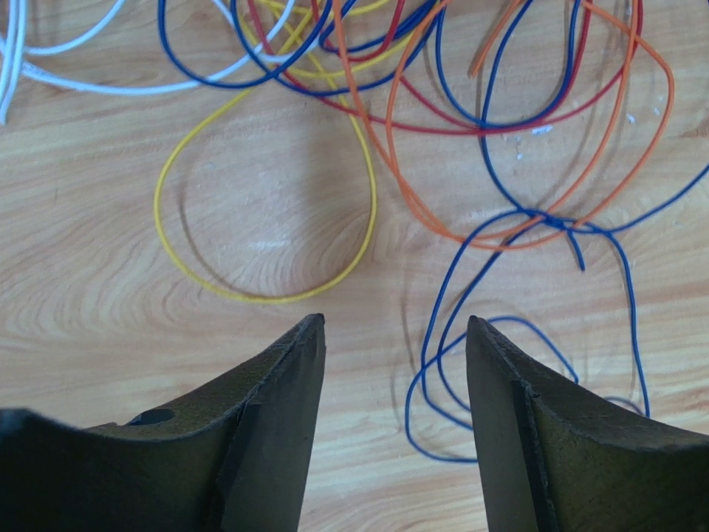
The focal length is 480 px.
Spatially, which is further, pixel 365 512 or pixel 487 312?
pixel 365 512

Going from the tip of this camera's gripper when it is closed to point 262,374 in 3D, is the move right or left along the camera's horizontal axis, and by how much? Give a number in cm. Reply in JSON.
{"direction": "left", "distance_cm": 3.1}

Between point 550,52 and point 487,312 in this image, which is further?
point 487,312

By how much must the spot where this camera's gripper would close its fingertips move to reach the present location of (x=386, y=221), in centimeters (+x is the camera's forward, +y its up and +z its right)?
(5.2, 3.9, 0.1)

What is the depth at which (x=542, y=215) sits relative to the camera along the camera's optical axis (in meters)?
0.198

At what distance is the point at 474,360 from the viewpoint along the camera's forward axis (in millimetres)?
131

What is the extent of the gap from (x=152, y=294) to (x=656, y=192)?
0.221 metres

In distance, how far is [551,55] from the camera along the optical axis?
180 mm

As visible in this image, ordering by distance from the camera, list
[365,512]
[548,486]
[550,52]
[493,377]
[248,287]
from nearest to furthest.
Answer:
[548,486] → [493,377] → [550,52] → [248,287] → [365,512]

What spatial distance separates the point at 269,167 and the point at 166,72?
4.9cm

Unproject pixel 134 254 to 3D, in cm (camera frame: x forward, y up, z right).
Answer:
(20.4, 0.5, -8.9)

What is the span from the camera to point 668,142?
19.1 cm

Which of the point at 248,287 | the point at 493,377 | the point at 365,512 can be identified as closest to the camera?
the point at 493,377

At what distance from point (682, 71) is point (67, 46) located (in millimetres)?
229

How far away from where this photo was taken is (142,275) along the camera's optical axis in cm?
20.8

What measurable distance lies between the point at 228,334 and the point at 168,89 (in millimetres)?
102

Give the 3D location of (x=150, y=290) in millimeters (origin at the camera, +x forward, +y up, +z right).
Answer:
(210, -10, -85)

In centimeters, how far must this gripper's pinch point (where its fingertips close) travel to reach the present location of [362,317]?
6.7

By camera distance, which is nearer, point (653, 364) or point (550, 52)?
point (550, 52)

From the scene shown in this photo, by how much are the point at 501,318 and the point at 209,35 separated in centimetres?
16.5

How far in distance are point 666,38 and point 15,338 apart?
11.64 inches

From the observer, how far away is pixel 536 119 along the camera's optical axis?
0.185 meters

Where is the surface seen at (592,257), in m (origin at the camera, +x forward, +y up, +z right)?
(0.207, 0.004, 0.107)

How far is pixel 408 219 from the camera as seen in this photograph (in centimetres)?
20.1

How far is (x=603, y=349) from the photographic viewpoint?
0.222 m

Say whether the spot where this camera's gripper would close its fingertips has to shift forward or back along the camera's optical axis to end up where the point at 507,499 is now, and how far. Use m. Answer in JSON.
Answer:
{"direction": "back", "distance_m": 0.059}

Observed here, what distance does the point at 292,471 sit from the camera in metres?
0.107
